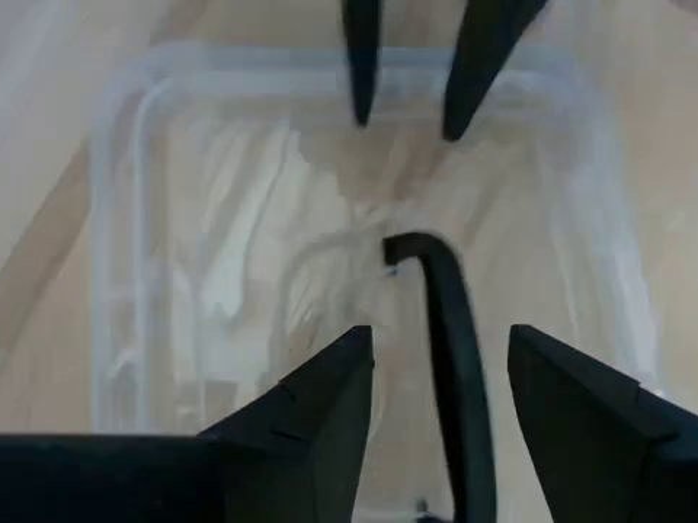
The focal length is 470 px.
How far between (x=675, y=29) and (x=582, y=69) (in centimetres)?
6.0

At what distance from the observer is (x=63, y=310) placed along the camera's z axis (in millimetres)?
169

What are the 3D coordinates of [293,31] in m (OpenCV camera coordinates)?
(-0.023, -0.096, 0.198)

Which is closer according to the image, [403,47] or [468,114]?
[468,114]

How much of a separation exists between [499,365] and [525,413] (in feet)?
0.312

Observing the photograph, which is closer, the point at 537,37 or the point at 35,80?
the point at 35,80

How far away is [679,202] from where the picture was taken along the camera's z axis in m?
0.201

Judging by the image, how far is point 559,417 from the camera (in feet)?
0.243

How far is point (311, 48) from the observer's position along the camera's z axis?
198mm

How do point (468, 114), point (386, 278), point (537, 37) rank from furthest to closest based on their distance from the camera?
point (537, 37) > point (386, 278) > point (468, 114)

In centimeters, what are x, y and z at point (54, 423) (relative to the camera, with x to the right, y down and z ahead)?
(-9.7, 5.4, 16.2)

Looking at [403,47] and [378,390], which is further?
[403,47]

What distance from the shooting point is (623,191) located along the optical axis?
199 mm

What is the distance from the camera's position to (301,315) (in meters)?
0.176

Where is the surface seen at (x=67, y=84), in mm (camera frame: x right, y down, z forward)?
(-105, -66, 185)

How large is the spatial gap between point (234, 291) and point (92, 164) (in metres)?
0.070

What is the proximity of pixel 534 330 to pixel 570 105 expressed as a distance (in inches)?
5.99

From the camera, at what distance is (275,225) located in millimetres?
182

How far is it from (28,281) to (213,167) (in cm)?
7.4

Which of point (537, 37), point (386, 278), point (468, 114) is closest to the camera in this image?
point (468, 114)

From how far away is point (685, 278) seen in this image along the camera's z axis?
0.194 m

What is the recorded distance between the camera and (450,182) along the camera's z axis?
19.2 centimetres

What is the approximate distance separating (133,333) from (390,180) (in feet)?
0.363
